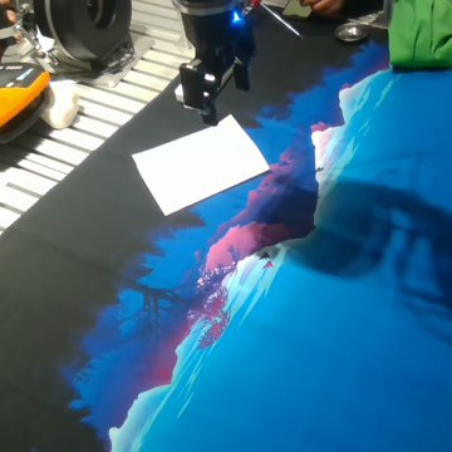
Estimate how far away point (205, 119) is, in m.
0.79
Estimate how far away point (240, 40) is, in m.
0.82
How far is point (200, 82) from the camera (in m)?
0.73
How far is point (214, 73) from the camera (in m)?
0.76
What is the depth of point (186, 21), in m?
0.71
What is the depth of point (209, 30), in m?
0.71
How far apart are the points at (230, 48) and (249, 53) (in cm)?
6.6
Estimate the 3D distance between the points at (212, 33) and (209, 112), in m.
0.11
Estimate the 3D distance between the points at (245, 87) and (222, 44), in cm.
13.3
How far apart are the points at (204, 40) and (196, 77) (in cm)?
4.6
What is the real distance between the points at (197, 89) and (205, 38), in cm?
6.3
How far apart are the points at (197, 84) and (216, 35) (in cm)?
6.4
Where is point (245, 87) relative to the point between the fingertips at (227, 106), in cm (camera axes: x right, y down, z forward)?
2.4, -3.2, 1.9
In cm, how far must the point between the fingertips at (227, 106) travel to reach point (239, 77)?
4.8
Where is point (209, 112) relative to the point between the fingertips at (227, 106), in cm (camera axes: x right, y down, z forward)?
-1.9, 1.9, -5.2
